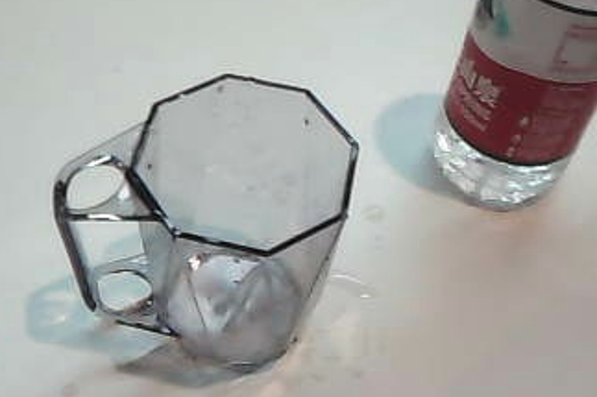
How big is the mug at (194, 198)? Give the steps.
Physical size: about 9.5 cm
Opposite edges: (88, 152), (330, 258)
Size in the image = sqrt((330 - 88)^2 + (258 - 152)^2) = 264 px
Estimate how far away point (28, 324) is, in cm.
36.2
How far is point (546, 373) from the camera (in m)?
0.359
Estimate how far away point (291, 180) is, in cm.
34.1
